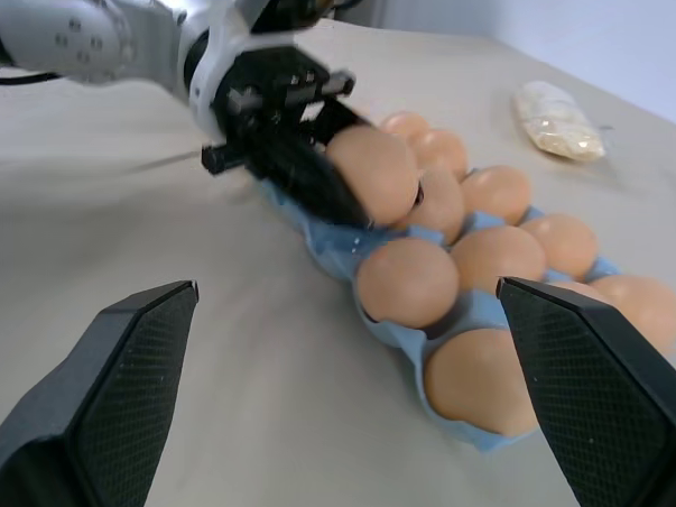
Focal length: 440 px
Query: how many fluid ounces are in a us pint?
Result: 16 fluid ounces
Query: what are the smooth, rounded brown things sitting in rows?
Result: brown eggs
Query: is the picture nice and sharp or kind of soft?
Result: a bit soft and blurry
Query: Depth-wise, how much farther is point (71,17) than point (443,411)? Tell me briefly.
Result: Depth-wise, point (71,17) exceeds point (443,411) by 4.7 cm.
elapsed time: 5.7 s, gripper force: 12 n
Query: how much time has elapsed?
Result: 5.7 seconds have elapsed.
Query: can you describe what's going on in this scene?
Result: a blue carton full of brown eggs sits on a pale tabletop, with a white and black robot arm reaching in at the far end. the dark gripper fingers of the camera's own arm show at the bottom corners, and a small whitish packet lies further back on the table.
